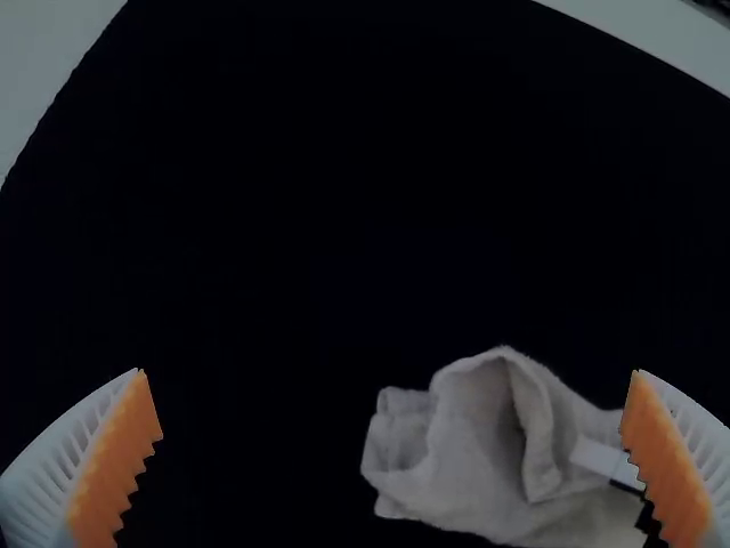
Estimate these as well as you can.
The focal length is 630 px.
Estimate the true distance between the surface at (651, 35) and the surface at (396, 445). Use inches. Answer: Looks like 26.9 inches.
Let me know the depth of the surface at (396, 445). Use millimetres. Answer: About 351 millimetres from the camera.
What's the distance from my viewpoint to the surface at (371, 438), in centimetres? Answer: Approximately 35.5 centimetres.
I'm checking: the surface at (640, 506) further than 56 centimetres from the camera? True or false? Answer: false
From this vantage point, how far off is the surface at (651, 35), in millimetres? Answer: Its depth is about 741 millimetres.
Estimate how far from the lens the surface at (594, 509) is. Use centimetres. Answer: About 36.0 centimetres from the camera.
